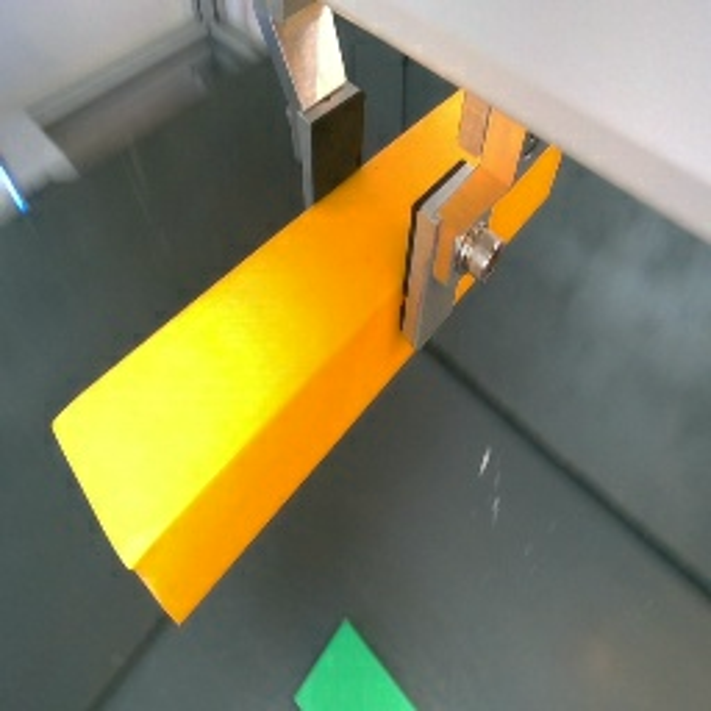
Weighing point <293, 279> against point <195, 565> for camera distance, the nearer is point <195, 565>.
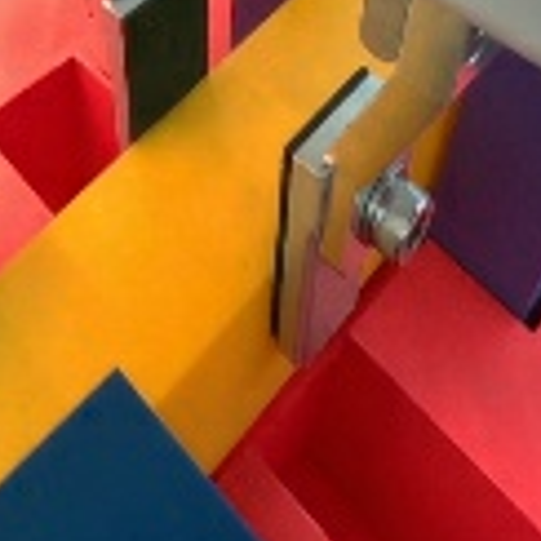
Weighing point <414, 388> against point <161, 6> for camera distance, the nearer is point <161, 6>.
